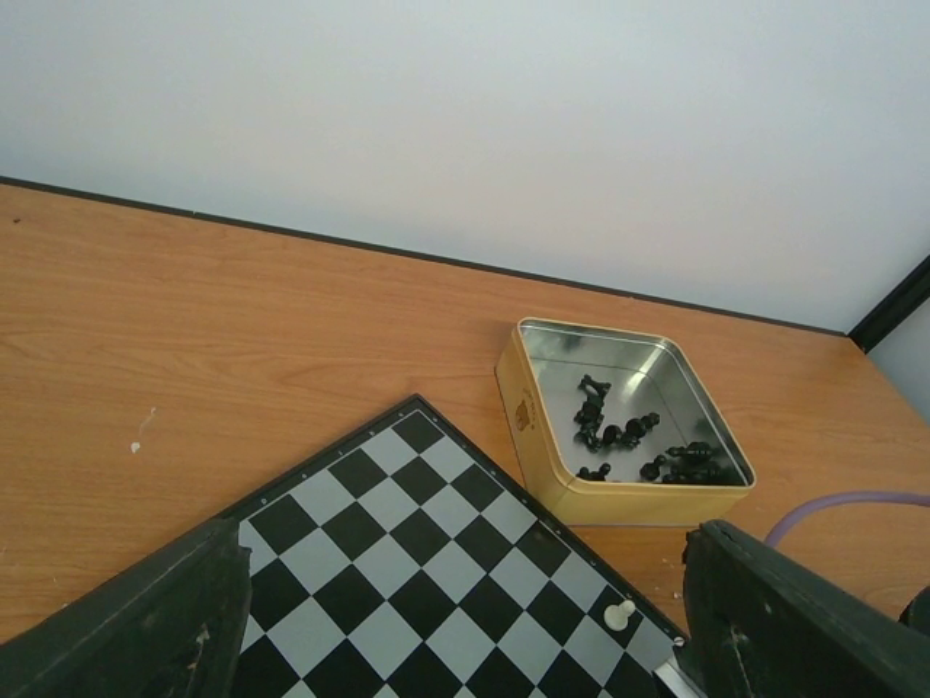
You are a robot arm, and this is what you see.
How far ahead along the tool axis is the chessboard at x=411, y=573 from the TCP? Tell me briefly.
Something like 7.7 inches.
how far is the chessboard at x=411, y=573 off the gripper centerline, left or right? Tell me briefly.
I'd say 1.4 inches to the left.
Would the jaws have to travel up or down in the wrist-cam image to be aimed directly at the chessboard at x=411, y=573? Tell me briefly.
Go down to aim at the chessboard at x=411, y=573.
